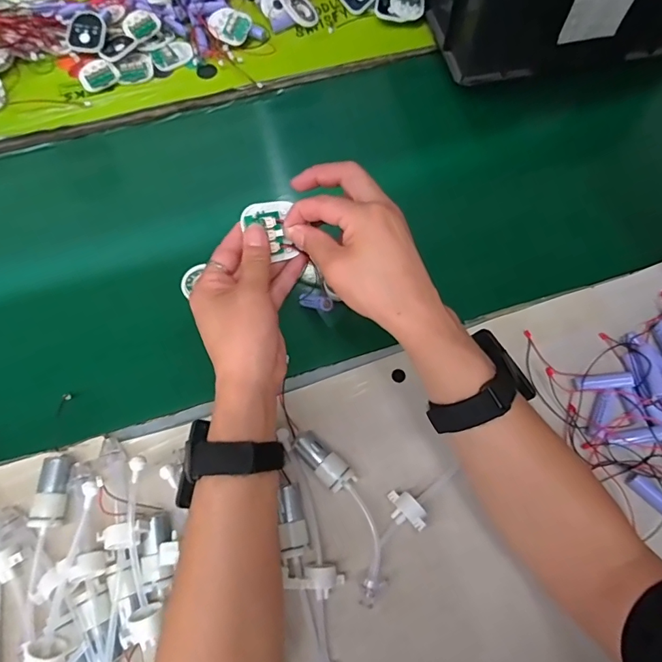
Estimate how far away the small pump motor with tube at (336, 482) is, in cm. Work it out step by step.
Opposite edges: (298, 432), (373, 603)
Actual size ≈ 16.5 cm
Size in pixels = √((373 - 298)² + (603 - 432)²) = 187 px
Focal length ≈ 450 px
Distance from the camera = focal length · actual size / size in pixels = 450 · 16.5 / 187 = 39.7 cm
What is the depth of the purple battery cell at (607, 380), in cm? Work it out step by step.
Opposite edges: (572, 384), (634, 379)
Actual size ≈ 6.0 cm
Size in pixels = √((634 - 572)² + (384 - 379)²) = 62 px
Distance from the camera = focal length · actual size / size in pixels = 450 · 6.0 / 62 = 43.5 cm
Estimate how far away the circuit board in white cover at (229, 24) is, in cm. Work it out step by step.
Opposite edges: (207, 17), (248, 35)
Actual size ≈ 6.2 cm
Size in pixels = √((248 - 207)² + (35 - 17)²) = 45 px
Distance from the camera = focal length · actual size / size in pixels = 450 · 6.2 / 45 = 62.0 cm
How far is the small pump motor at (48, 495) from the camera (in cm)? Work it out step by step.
Opposite edges: (60, 454), (44, 527)
Actual size ≈ 6.7 cm
Size in pixels = √((60 - 44)² + (527 - 454)²) = 75 px
Distance from the camera = focal length · actual size / size in pixels = 450 · 6.7 / 75 = 40.2 cm
